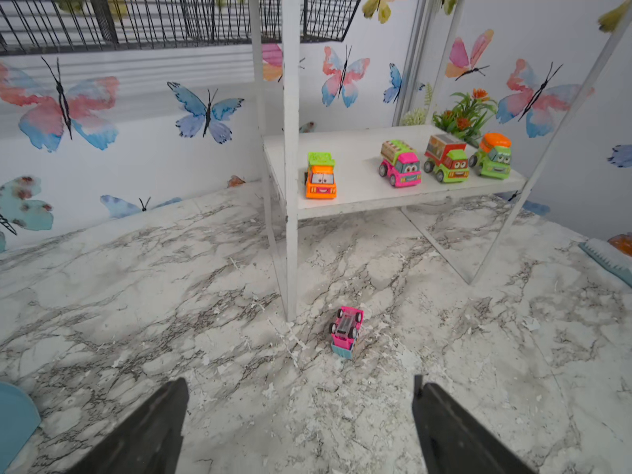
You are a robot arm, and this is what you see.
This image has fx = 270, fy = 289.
<question>Between the spot at pixel (211, 321) and the spot at pixel (454, 125), how much farther out is the latter?</question>
<answer>About 6.5 inches.</answer>
<question>Of the spot at pixel (612, 87) and the white two-tier wooden shelf at (291, 164), which one is farther from the camera?</question>
<answer>The spot at pixel (612, 87).</answer>
<question>What's the range from the camera to the little pink plastic toy truck at (345, 333)?</question>
<answer>About 12.3 inches.</answer>
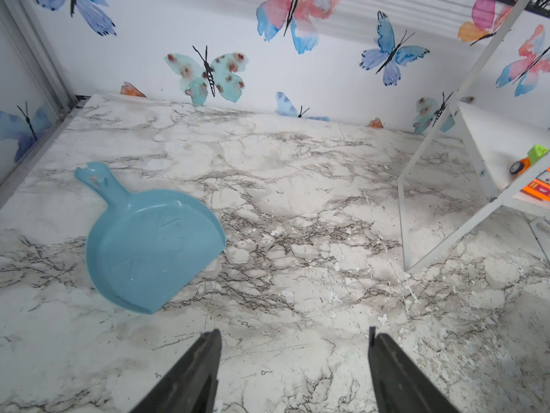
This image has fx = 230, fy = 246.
<question>Between the spot at pixel (341, 296) and the spot at pixel (35, 21), how much farther out is the latter?</question>
<answer>About 4.7 inches.</answer>
<question>Of the spot at pixel (463, 75) and the pan at (152, 250), which one is farther from the camera?</question>
<answer>The spot at pixel (463, 75).</answer>
<question>What's the range from the camera to the spot at pixel (152, 88)?</question>
<answer>About 19.4 inches.</answer>
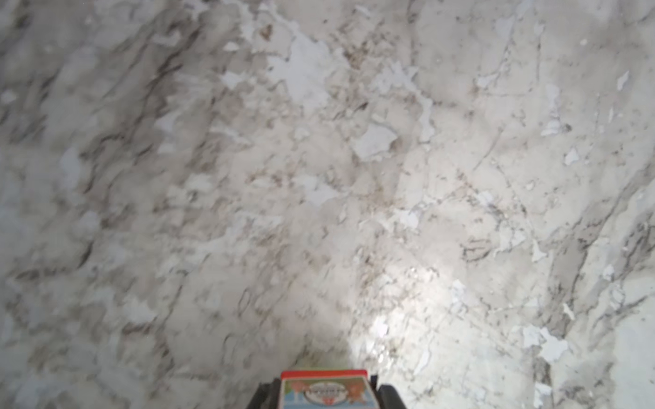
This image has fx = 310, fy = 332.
<question>Of the spot at pixel (653, 51) and the spot at pixel (308, 158), which one is farther from the camera?</question>
<answer>The spot at pixel (653, 51).</answer>
<question>What's the range from the camera to the spot at pixel (116, 325)?</question>
<answer>About 4.0 inches.</answer>
